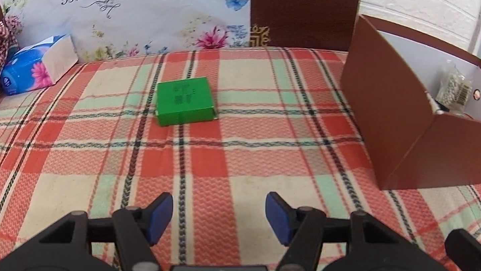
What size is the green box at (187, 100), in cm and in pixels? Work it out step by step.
True size ≈ 6.2 cm
Edges: (155, 105), (212, 97)
Apparent size = √((212 − 155)² + (105 − 97)²) = 58 px
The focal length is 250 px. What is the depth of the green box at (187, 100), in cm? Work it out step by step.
Distance = focal length × true size ÷ apparent size = 250 × 6.2 ÷ 58 = 26.7 cm
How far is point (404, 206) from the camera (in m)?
0.18
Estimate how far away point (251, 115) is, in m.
0.27
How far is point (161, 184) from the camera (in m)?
0.21
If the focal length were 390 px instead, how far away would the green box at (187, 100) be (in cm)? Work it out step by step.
Distance = focal length × true size ÷ apparent size = 390 × 6.2 ÷ 58 = 41.7 cm
